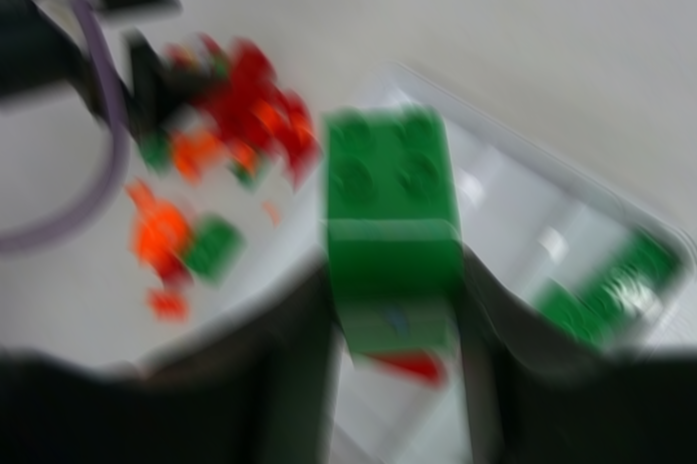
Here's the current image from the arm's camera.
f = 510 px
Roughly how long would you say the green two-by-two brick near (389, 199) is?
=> 2.8 inches
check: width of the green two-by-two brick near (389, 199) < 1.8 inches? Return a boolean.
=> true
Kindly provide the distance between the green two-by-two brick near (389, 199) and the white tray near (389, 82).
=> 12.3 inches
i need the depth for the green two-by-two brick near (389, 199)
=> 4.9 inches
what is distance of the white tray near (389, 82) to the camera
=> 16.6 inches
